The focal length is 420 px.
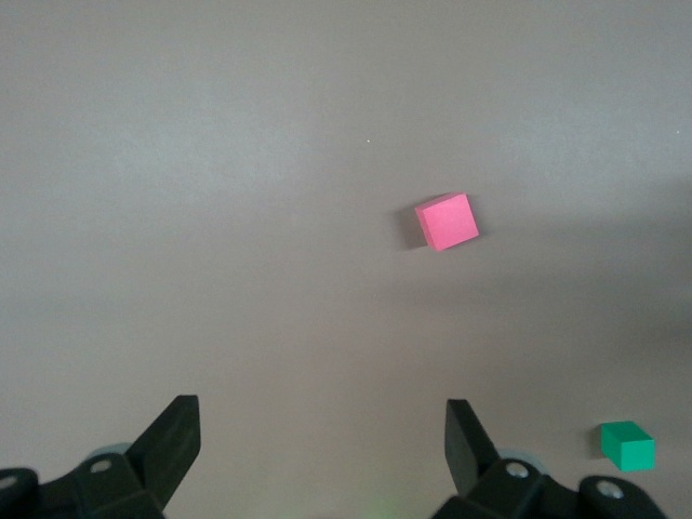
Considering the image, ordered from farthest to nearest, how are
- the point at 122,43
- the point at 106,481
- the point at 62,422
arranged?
the point at 62,422
the point at 122,43
the point at 106,481

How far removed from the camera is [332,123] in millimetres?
578

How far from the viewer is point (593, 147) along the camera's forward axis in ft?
1.919

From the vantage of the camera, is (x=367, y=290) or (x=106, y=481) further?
(x=367, y=290)

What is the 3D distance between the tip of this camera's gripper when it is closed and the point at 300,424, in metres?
0.541

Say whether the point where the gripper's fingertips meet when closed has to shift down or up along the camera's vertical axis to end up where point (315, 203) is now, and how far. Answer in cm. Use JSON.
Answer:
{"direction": "up", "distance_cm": 14.8}

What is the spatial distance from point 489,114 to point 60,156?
23.75 inches

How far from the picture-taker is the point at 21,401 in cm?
65.6

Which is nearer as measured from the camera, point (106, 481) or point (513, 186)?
point (106, 481)

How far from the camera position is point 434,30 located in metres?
0.555

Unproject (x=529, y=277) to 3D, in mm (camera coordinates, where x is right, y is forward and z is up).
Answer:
(267, 620, -20)

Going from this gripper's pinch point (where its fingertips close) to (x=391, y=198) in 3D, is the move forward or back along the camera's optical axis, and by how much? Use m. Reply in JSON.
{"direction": "forward", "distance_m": 0.433}

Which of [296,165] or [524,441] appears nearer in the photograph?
[296,165]

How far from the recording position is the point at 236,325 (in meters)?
0.633

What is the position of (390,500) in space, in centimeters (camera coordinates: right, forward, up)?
(6.9, 69.4, -39.3)

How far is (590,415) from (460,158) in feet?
1.511

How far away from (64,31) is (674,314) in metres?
0.958

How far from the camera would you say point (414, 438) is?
0.671 metres

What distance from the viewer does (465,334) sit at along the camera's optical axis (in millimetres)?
637

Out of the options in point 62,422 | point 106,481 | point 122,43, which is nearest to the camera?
point 106,481

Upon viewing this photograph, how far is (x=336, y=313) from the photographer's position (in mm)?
630

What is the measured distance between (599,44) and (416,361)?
51.0cm

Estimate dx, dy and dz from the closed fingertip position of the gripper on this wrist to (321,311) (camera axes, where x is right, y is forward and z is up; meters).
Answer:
(-0.031, 0.465, -0.009)

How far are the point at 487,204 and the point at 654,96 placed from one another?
268 mm

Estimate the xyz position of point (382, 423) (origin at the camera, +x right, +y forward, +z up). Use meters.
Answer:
(0.052, 0.665, -0.253)

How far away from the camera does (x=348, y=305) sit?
62.8cm

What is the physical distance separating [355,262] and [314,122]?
204mm
